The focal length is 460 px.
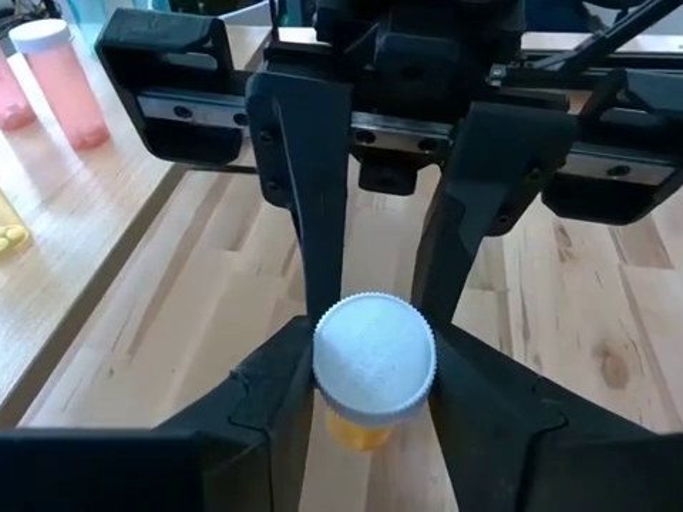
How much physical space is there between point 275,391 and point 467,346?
40 millimetres

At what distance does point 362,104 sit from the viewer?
0.485 feet

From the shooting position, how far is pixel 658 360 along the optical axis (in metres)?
0.310

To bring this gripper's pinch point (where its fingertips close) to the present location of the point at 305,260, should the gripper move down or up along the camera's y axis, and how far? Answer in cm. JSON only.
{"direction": "up", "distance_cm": 1.9}

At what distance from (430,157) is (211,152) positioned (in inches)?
3.26

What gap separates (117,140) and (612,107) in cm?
24.2

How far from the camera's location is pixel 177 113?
0.533 feet

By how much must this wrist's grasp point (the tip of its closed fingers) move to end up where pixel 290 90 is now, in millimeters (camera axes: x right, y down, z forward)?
(-22, -65, 17)

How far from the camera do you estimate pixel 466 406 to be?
3.18 inches

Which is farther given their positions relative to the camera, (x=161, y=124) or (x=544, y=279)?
(x=544, y=279)

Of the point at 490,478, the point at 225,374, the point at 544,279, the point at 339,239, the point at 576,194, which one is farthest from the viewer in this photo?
the point at 544,279

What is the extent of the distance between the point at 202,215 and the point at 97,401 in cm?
19.1

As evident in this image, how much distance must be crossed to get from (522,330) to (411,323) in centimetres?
26.7

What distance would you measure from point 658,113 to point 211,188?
1.323 feet

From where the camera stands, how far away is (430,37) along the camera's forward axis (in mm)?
128

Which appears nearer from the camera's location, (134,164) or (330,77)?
(330,77)

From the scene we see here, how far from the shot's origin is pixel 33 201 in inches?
8.77

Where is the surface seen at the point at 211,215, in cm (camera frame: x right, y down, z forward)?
(-12.3, -3.8, 43.3)

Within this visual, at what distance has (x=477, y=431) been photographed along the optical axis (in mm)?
77

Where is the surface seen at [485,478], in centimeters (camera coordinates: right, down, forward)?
(2.3, 3.6, 7.4)

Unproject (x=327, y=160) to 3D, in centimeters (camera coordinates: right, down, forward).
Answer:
(-0.4, -2.6, 12.6)

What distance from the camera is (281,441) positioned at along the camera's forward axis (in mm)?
61

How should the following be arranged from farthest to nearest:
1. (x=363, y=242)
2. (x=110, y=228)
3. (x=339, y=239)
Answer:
(x=363, y=242), (x=110, y=228), (x=339, y=239)

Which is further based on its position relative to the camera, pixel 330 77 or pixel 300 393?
pixel 330 77

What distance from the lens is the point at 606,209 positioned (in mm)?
163

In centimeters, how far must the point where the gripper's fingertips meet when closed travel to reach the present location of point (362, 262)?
27.5

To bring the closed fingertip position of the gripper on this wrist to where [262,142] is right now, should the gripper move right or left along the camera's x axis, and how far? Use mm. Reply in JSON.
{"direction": "left", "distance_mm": 32}
